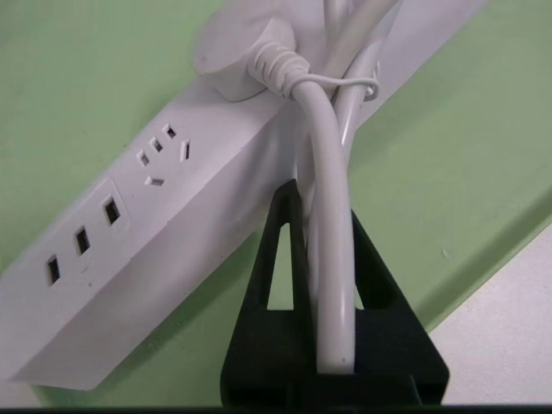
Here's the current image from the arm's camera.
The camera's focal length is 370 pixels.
I want to know how far the power strip near [140, 218] is from the camera. (Unit: millimetres) Number only.
Answer:
149
I want to know how far pixel [173, 385] is from the camera. (Unit: millimetres) Number only.
Answer:
154
I want to know how far pixel [314, 378] is from the camera. (Unit: millimetres) Number only.
Answer:
81
I want to know how far pixel [368, 386] is from the camera. (Unit: millimetres) Number only.
Answer:
78
I want to know how far pixel [109, 390] is from the camera. (Unit: millimetres) Number only.
Answer:
153
I want to know how far pixel [403, 35] is from the camera. (Unit: millimetres) Number only.
Answer:
162
Who is nearer to the camera, pixel [411, 65] or pixel [268, 73]?
Answer:
pixel [268, 73]
